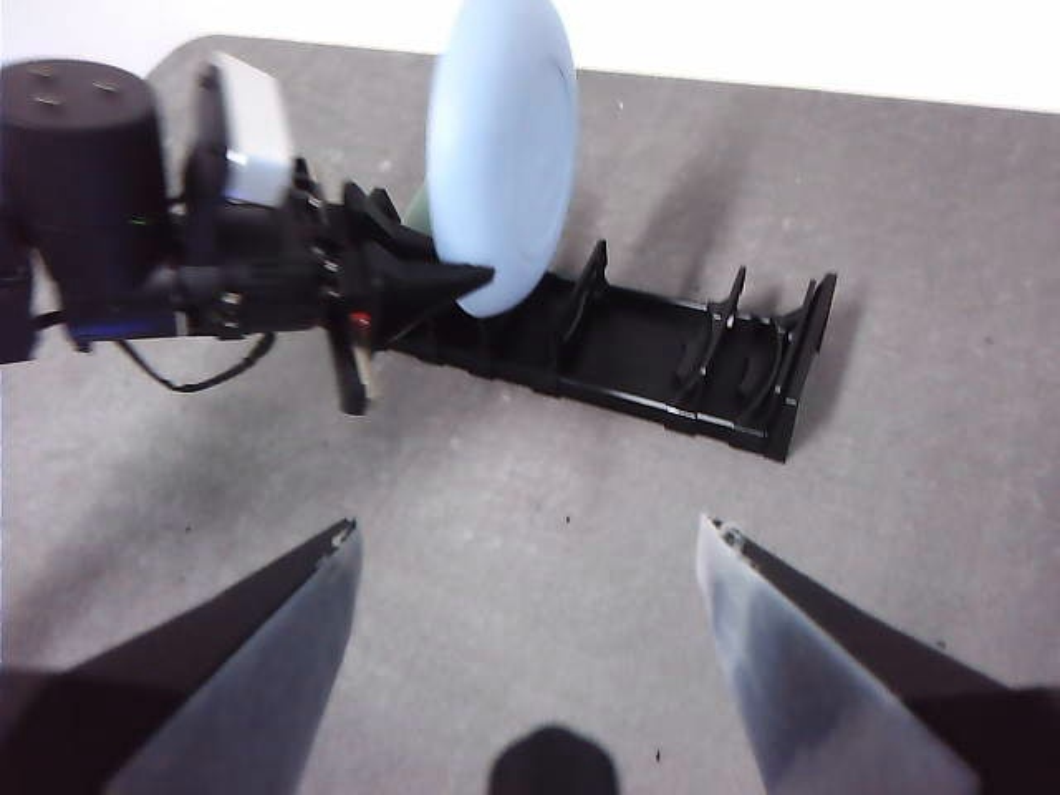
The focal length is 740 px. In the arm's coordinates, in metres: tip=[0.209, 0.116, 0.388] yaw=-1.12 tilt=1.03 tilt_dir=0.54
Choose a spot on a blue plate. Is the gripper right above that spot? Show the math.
Blue plate: at (501, 148)
Going straight down, the gripper lands: below the picture
Gap right in the picture ~ -0.045 m
Gap up in the picture ~ 0.323 m
Picture right, in the arm's axes = (cos(yaw), sin(yaw)) = (cos(-1.12), sin(-1.12)) = (0.436, -0.900)
Picture up, in the arm's axes = (-sin(yaw), cos(yaw)) = (0.900, 0.436)
Move = gap right * picture right + gap up * picture up = -0.045 * (0.436, -0.900) + 0.323 * (0.900, 0.436) = (0.271, 0.181) m
New position = tip + move = (0.209, 0.116) + (0.271, 0.181) = (0.480, 0.297) m
Distance to move = sqrt(0.271**2 + 0.181**2) = 0.326 m
Lined up (within 0.02 m)? 0.326 >= 0.02, so no
